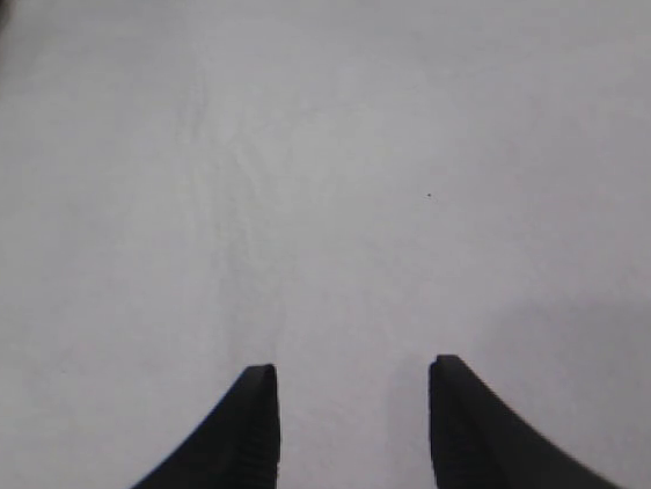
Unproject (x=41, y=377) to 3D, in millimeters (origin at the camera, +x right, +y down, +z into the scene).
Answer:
(-117, 54, 241)

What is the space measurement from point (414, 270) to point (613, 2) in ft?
0.672

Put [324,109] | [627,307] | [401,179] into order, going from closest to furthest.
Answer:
[627,307], [401,179], [324,109]

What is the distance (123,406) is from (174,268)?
6.3cm

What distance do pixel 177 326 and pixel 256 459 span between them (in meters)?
0.154

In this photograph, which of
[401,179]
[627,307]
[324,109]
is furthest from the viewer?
[324,109]

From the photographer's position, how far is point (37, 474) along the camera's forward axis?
0.217m

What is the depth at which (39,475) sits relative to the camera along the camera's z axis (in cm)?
21.6

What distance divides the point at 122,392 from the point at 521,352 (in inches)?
6.08

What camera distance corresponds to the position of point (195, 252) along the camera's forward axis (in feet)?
0.867

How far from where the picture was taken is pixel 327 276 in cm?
24.2

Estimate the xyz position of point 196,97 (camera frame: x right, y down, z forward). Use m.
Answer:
(-0.076, -0.086, 0.332)

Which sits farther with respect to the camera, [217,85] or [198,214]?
[217,85]

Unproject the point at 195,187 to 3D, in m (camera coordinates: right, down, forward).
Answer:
(-0.066, -0.029, 0.290)

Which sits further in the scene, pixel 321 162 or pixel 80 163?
pixel 80 163

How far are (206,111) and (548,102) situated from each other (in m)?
0.185

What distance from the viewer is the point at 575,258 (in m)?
0.223

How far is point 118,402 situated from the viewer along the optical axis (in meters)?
0.227

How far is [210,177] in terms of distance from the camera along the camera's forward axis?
11.46 inches

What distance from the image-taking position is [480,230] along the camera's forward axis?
9.43 inches

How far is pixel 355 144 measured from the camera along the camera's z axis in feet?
0.934

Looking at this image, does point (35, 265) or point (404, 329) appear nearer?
point (404, 329)

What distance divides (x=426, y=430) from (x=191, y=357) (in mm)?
97
